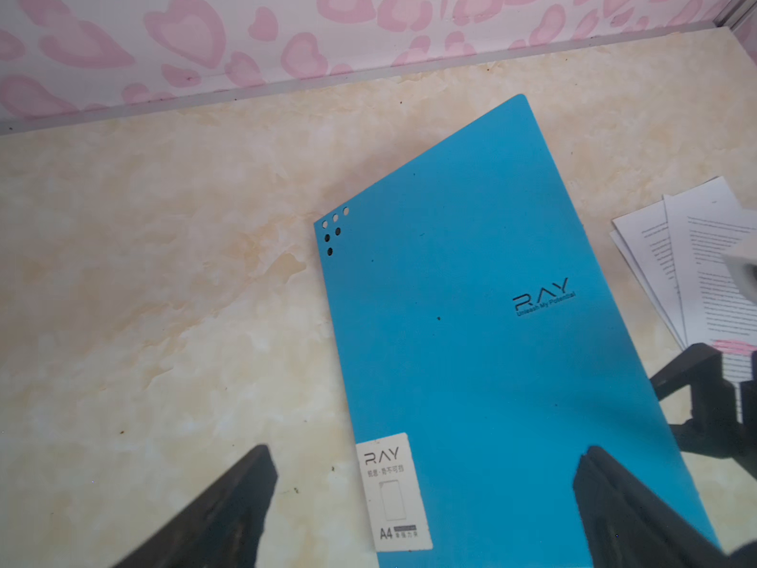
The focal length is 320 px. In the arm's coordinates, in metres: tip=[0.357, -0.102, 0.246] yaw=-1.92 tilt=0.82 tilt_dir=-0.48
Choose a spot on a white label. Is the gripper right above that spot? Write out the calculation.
White label: pixel (386, 463)
Going straight down, the gripper lands at: (390, 427)
Offset right in the image ~ -0.002 m
Offset up in the image ~ -0.027 m
Image right, in the arm's axes = (cos(yaw), sin(yaw)) = (cos(-1.92), sin(-1.92)) = (-0.342, -0.940)
Image up, in the arm's axes = (-sin(yaw), cos(yaw)) = (0.940, -0.342)
Move = offset right * image right + offset up * image up = -0.002 * (-0.342, -0.940) + (-0.027) * (0.940, -0.342) = (-0.025, 0.011) m
Goal = tip + move = (0.357, -0.102) + (-0.025, 0.011) = (0.332, -0.091) m
Distance to move = sqrt((-0.025)**2 + 0.011**2) = 0.027 m
Lined up (within 0.02 m)? 0.027 >= 0.02, so no
